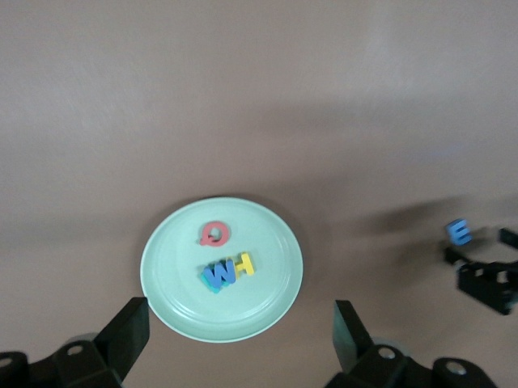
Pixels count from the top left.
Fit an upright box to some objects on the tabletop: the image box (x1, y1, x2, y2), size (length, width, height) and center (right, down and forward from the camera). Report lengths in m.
- mint green plate: [141, 197, 303, 343], [0.193, 0.191, 0.024], [-0.045, 0.100, 0.402] m

